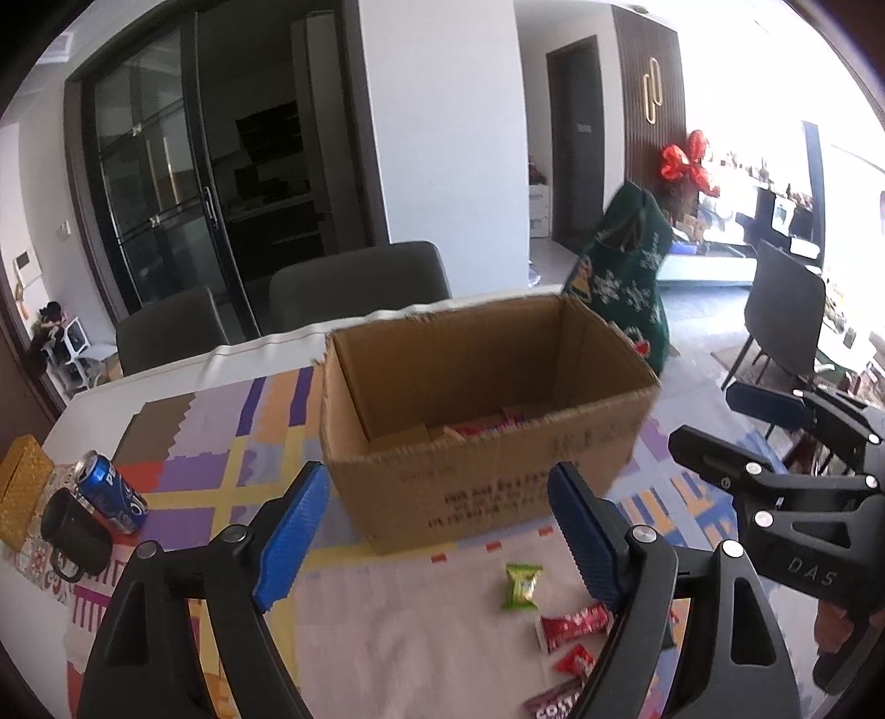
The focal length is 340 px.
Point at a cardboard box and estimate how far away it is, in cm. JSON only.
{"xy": [413, 483], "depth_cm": 20.0}
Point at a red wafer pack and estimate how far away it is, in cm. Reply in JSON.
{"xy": [554, 630], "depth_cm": 19.2}
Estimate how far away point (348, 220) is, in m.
1.38
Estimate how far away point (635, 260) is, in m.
0.34
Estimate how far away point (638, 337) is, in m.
0.37
